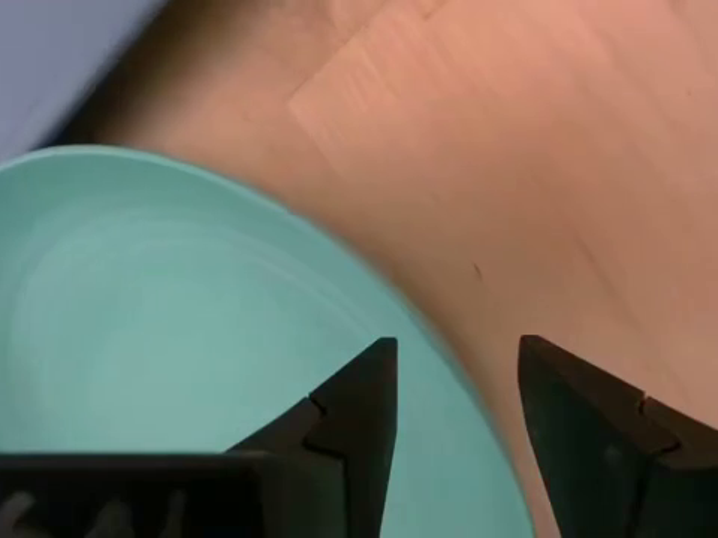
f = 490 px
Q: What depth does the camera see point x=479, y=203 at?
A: about 130 mm
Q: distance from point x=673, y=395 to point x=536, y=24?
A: about 104 mm
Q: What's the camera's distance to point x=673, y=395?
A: about 122 mm
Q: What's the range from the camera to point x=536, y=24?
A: about 113 mm
